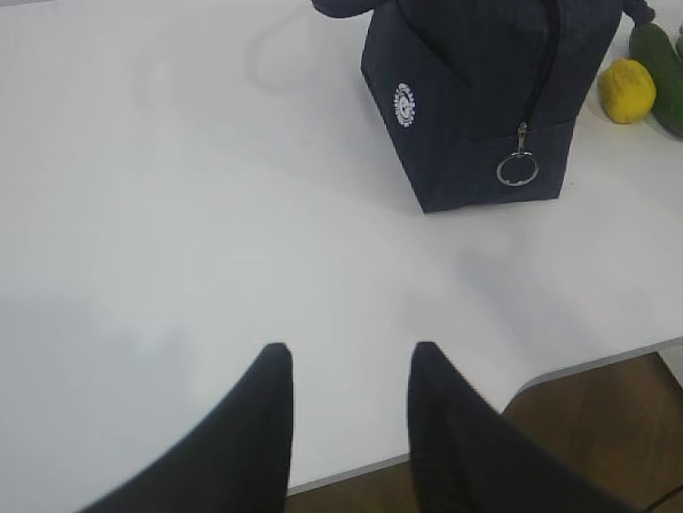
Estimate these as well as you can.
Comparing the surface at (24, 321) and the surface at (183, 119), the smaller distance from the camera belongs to the surface at (24, 321).
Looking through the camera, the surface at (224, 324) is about 36.4 centimetres away.
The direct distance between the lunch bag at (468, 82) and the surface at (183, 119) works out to 24.2 centimetres.
